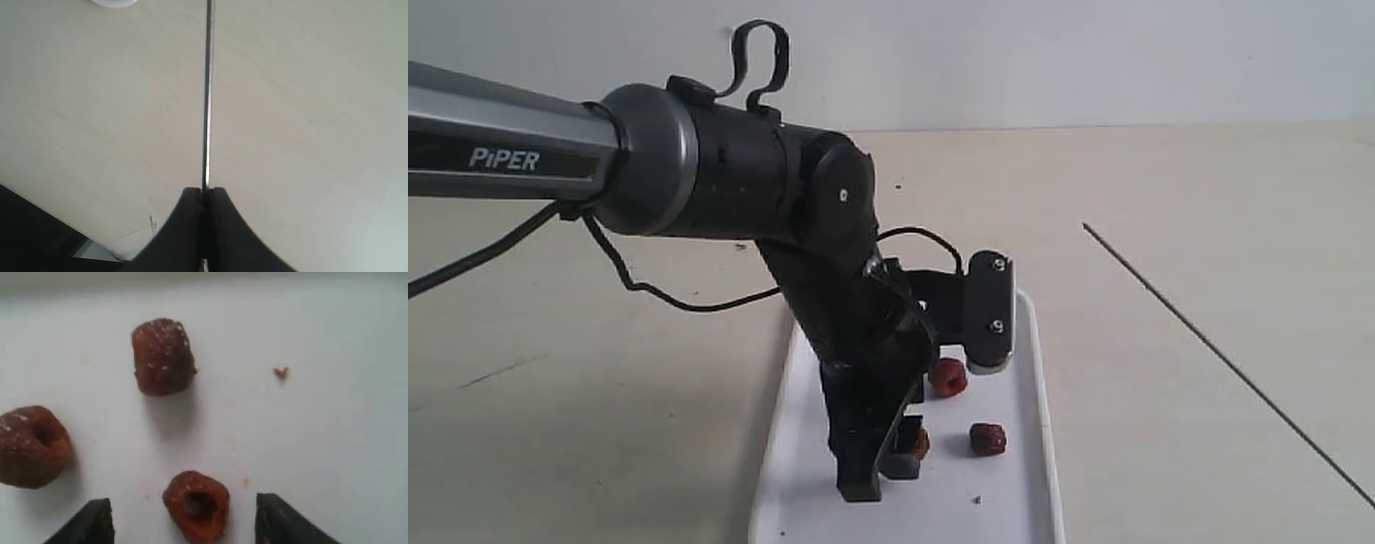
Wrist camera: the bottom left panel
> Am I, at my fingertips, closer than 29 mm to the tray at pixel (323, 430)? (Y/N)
N
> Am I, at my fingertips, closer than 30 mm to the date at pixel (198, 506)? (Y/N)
Y
